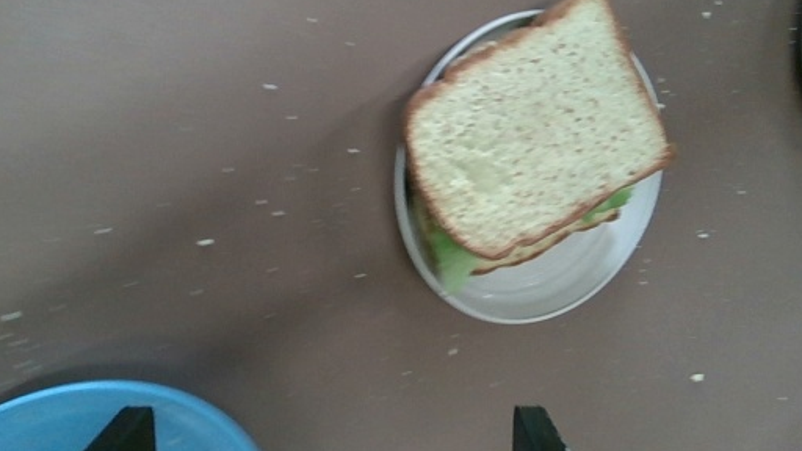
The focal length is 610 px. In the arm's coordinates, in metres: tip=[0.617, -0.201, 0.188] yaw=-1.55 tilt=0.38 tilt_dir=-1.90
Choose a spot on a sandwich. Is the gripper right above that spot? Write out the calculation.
Sandwich: pixel (533, 127)
Going straight down, the gripper lands at: (235, 232)
Gap right in the picture ≈ 0.157 m
Gap up in the picture ≈ 0.057 m
Picture right, in the arm's axes = (cos(yaw), sin(yaw)) = (cos(-1.55), sin(-1.55)) = (0.021, -1.000)
Picture up, in the arm's axes = (-sin(yaw), cos(yaw)) = (1.000, 0.021)
Move = gap right × picture right + gap up × picture up = 0.157 × (0.021, -1.000) + 0.057 × (1.000, 0.021) = (0.060, -0.156) m
New position = tip + move = (0.617, -0.201) + (0.060, -0.156) = (0.677, -0.357) m
Length of the move = √(0.060² + (-0.156)²) = 0.167 m
Lined up (within 0.02 m)? 0.167 ≥ 0.02, so no
